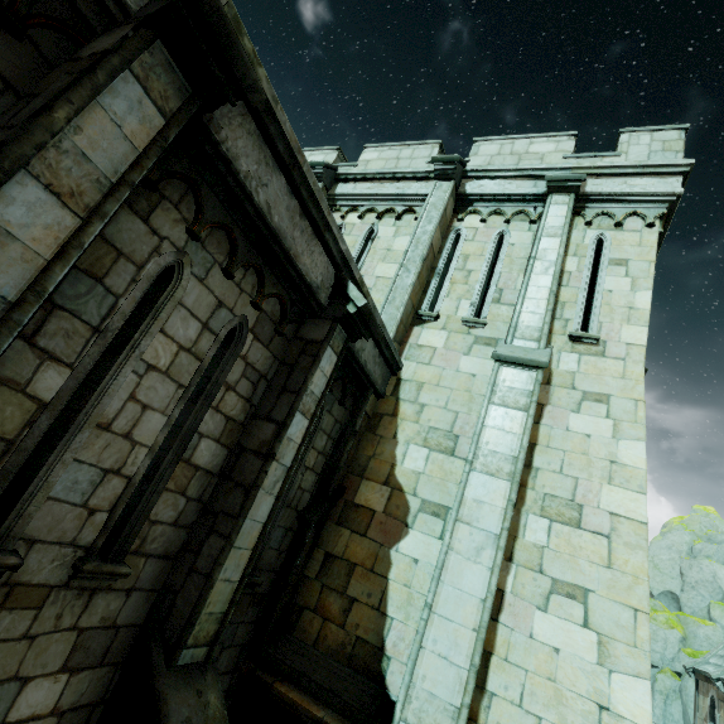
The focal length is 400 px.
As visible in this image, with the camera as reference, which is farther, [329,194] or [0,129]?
[329,194]

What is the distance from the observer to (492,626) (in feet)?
17.3

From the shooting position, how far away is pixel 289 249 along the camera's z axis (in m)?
4.41

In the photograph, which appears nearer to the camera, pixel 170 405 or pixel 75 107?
pixel 75 107

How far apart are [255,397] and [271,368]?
16.0 inches

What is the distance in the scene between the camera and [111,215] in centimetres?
253

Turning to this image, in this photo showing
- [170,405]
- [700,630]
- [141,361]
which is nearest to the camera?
[141,361]

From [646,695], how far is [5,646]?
6.15 meters

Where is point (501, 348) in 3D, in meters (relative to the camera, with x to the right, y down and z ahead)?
(2.39, -0.23, 6.91)

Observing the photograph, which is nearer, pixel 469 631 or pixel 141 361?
pixel 141 361

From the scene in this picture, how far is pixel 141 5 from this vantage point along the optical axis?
8.66 feet

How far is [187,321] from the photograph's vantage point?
3.73m

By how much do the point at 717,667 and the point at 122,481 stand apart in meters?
31.0

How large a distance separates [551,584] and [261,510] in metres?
3.91

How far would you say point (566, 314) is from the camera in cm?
742

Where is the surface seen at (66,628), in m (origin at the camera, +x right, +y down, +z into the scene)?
(-2.35, 2.11, 3.25)

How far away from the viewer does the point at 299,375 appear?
483cm

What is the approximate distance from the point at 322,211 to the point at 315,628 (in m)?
5.69

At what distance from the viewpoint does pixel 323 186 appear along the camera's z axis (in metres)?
10.9

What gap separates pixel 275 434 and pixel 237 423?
0.45 m

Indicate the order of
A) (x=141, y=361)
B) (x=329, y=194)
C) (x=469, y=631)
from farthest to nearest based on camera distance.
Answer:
(x=329, y=194) → (x=469, y=631) → (x=141, y=361)

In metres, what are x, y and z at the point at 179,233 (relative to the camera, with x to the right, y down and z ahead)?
(-1.58, -1.11, 3.48)

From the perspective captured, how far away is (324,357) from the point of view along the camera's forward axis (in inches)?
200
